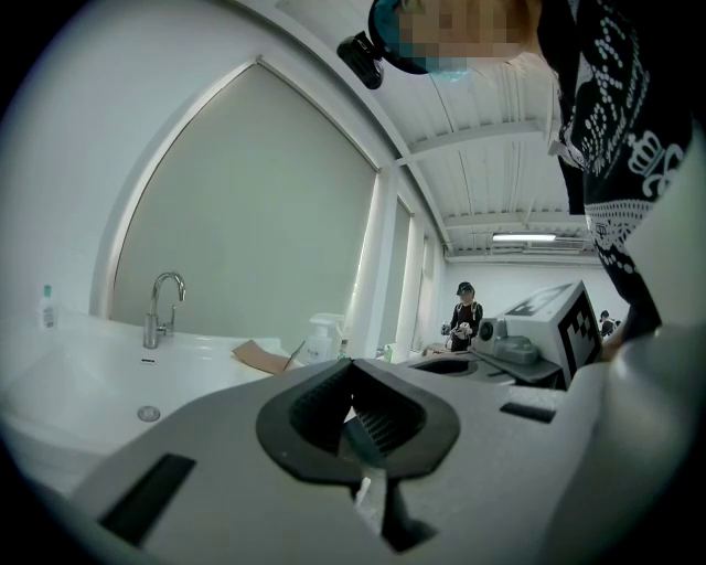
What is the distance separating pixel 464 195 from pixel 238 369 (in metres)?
3.358

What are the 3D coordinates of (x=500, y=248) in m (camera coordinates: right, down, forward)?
(3.094, -0.627, 2.709)

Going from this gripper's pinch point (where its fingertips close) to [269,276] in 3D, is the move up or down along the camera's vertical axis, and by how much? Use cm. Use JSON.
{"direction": "up", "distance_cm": 6.8}

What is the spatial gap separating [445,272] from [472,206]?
1443 mm

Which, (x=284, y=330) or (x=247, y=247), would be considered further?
(x=284, y=330)

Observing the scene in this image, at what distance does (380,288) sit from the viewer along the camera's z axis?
1.515 metres

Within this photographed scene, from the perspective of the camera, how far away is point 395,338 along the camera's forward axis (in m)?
2.208

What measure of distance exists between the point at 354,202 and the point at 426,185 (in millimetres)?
1430

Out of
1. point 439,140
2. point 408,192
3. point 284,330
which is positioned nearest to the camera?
point 284,330

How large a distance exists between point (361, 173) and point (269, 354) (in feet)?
5.647

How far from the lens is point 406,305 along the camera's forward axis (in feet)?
7.557

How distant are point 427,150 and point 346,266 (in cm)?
165.8

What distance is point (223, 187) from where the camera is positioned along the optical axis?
0.629 m

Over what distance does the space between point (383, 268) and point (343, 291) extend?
1.534 ft

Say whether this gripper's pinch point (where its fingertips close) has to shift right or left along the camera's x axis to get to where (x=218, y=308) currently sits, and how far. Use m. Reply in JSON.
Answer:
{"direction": "left", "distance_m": 0.625}

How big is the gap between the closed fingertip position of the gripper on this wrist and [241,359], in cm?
59.9

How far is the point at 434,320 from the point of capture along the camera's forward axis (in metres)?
2.813

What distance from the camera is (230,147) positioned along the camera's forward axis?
2.005 ft

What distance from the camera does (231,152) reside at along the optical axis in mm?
623

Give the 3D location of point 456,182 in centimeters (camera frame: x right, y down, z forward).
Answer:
(162.1, -148.6, 208.0)

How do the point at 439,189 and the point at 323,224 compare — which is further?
the point at 439,189

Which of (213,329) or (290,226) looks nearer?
(213,329)

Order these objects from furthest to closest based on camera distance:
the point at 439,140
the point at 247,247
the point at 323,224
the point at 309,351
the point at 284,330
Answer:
the point at 439,140 → the point at 323,224 → the point at 284,330 → the point at 247,247 → the point at 309,351

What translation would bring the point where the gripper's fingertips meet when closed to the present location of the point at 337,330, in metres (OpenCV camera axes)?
(-0.044, 0.084, 0.321)

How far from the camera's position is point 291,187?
939 mm

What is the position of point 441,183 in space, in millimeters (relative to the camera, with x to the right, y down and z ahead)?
(1423, -1492, 2185)

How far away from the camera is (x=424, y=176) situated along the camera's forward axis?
2.138 meters
